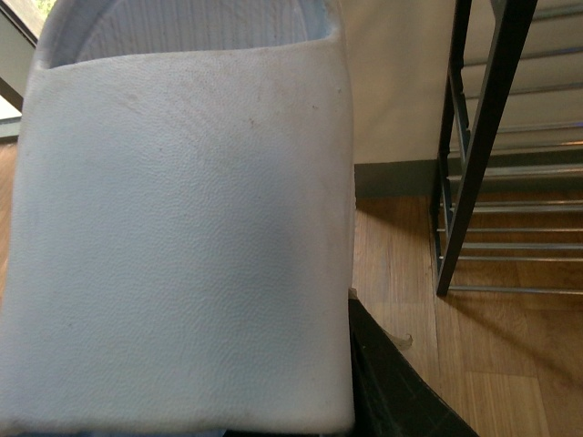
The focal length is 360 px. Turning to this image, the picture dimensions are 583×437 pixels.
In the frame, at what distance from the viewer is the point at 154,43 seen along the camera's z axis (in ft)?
0.290

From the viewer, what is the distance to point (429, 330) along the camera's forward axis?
59.4 cm

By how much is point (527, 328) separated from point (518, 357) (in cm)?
5.0

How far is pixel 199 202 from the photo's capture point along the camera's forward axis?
0.064 metres

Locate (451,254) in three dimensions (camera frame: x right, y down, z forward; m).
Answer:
(0.217, 0.042, 0.491)

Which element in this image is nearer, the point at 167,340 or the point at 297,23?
the point at 167,340

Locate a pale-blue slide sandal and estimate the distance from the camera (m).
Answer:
(182, 237), 0.063 m

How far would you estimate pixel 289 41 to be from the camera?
8.5 centimetres

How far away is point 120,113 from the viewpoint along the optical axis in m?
0.068

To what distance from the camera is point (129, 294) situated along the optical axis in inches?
2.44

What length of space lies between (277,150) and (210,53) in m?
0.023

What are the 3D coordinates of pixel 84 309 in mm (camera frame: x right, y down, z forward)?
(-36, 15, 62)

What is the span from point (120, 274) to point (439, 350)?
24.00 inches

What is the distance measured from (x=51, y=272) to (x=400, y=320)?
61.2 cm

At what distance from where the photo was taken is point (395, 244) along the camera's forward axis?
686mm

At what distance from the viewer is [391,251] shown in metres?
0.680
